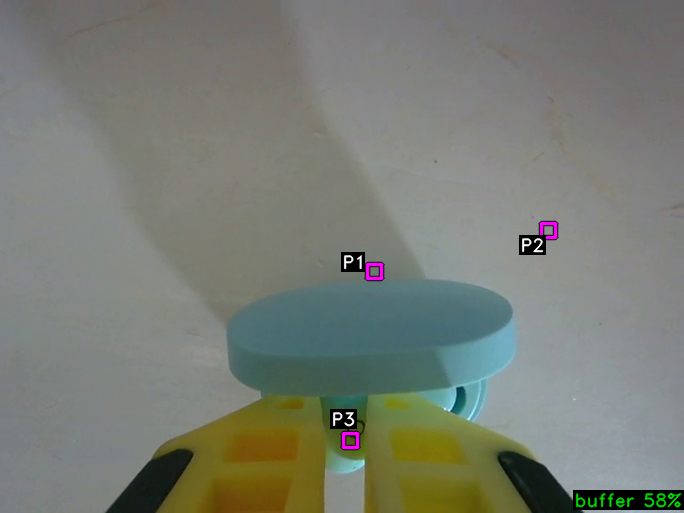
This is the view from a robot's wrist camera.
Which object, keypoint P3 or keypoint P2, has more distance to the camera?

That would be keypoint P2.

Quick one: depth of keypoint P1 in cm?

It's about 12.1 cm away.

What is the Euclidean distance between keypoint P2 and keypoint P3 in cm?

approx 7.8 cm

